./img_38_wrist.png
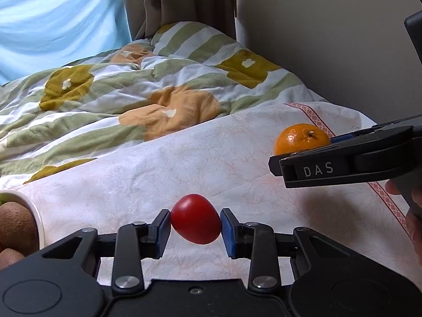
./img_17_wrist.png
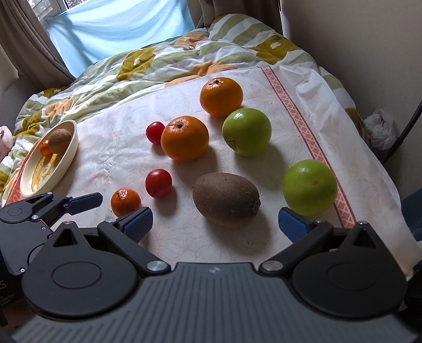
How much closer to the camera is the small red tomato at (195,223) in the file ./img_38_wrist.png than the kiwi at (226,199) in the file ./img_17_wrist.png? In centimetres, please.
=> 3.3 cm
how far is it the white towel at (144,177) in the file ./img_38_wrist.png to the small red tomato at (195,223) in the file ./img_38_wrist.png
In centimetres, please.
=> 14.7 cm
